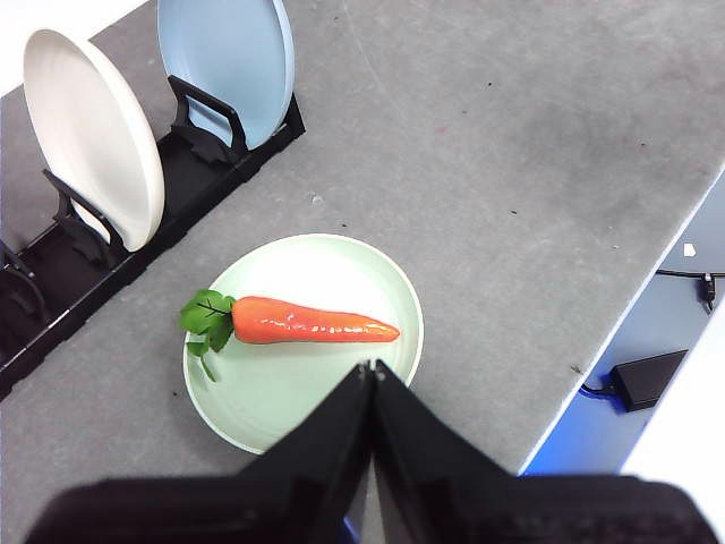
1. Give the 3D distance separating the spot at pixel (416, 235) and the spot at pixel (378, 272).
Around 5.8 cm
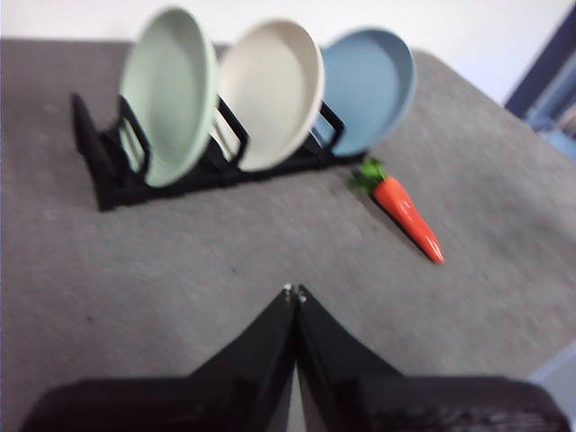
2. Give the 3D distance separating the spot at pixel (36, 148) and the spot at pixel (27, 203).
Around 9.4 cm
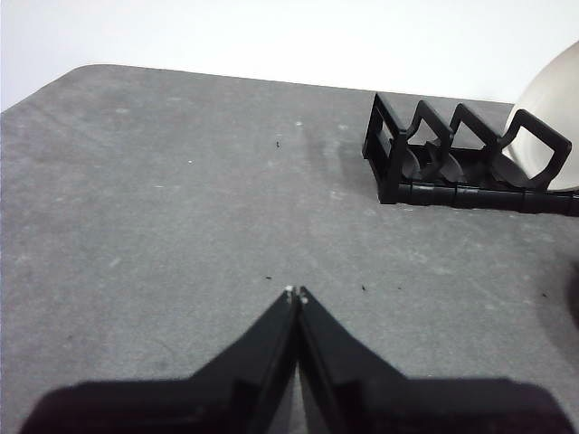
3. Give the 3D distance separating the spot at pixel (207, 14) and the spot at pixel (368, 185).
Around 43.1 cm
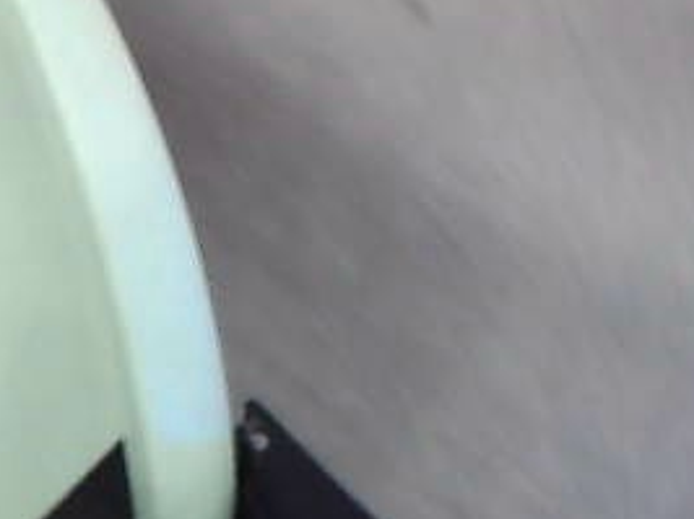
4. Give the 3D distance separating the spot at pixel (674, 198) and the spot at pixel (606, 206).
Around 1.8 cm
